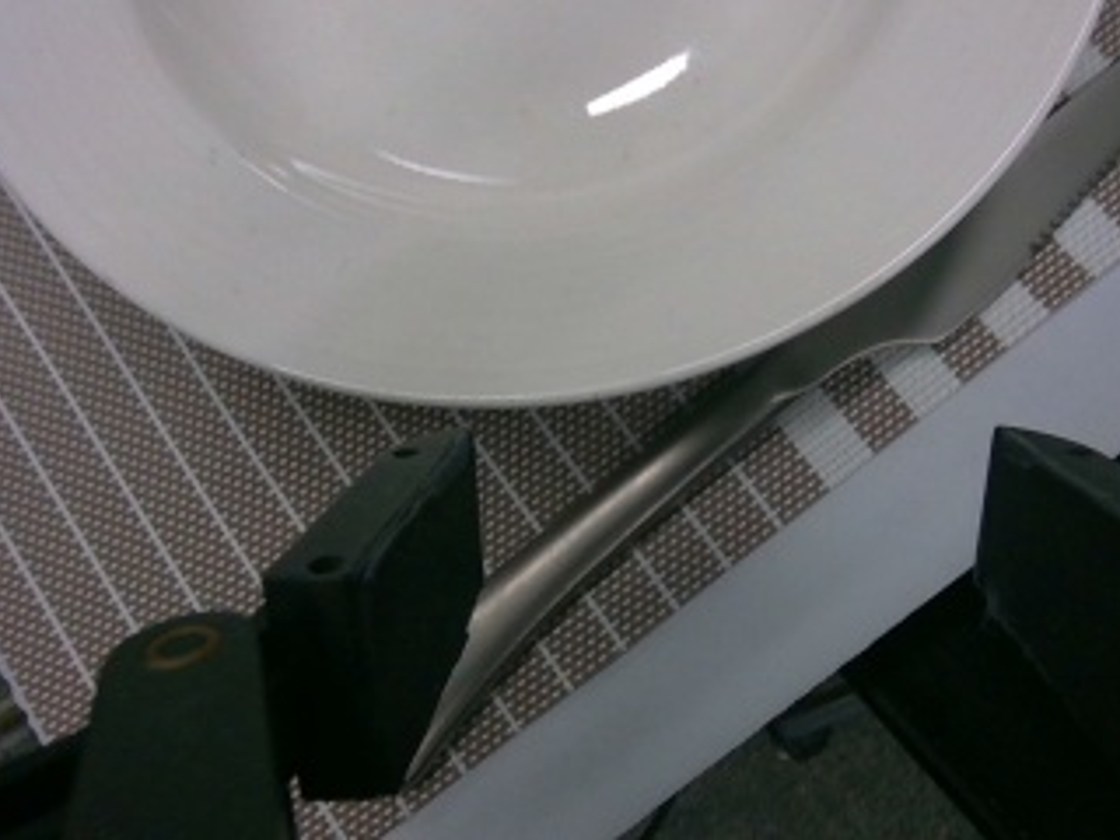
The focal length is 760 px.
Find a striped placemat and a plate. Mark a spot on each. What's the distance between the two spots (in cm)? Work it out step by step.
Striped placemat: pixel (134, 463), depth ~ 15.5 cm
Plate: pixel (460, 201), depth ~ 14.6 cm
Difference across the image ~ 8.6 cm
Depth difference = 15.5 - 14.6 = 0.9 cm
Distance = sqrt(difference across the image**2 + depth difference**2) = sqrt(8.6**2 + 0.9**2) = 8.6 cm
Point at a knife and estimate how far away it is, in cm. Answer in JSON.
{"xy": [929, 299], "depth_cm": 15.3}
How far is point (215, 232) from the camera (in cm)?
12.9
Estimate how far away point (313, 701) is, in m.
0.068
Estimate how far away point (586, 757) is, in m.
0.147
